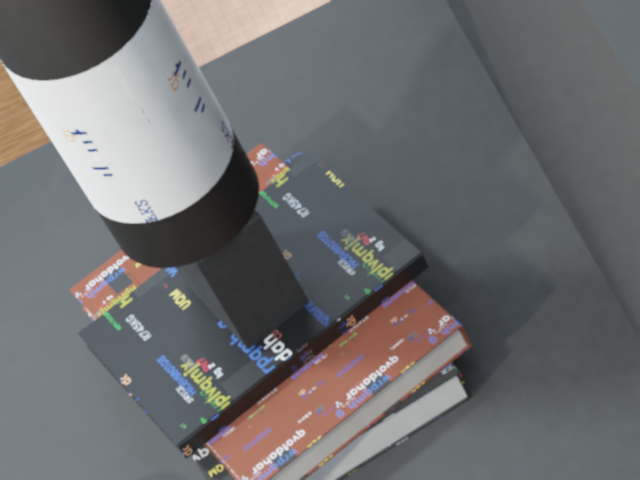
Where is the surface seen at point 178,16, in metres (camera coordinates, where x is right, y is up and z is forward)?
(-0.167, 0.264, 2.899)

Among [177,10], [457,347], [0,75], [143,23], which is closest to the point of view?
[143,23]

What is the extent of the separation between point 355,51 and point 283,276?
279 mm

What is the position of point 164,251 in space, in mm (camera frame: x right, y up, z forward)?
(-85, -6, 1347)

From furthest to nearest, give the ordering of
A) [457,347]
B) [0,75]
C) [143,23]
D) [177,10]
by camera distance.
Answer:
[177,10], [0,75], [457,347], [143,23]

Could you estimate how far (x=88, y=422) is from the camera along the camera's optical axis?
1.497 m

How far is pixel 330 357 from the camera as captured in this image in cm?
140.2

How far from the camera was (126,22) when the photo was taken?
48.91 inches

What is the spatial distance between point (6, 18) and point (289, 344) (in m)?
0.285

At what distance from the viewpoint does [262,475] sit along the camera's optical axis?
1.364 meters

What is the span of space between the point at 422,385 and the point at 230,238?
0.141 metres

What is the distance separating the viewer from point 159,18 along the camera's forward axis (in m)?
1.269

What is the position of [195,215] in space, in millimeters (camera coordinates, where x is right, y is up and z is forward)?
(-68, 13, 1331)

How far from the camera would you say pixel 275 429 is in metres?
1.382

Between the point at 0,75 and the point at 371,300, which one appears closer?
the point at 371,300

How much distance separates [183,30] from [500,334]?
1.505 metres

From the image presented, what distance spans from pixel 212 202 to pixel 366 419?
156 mm

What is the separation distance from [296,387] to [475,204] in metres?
0.184

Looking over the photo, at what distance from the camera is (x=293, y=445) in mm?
1370

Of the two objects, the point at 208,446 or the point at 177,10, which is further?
the point at 177,10

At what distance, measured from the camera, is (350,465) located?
55.11 inches

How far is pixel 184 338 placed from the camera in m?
1.433

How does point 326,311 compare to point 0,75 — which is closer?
point 326,311
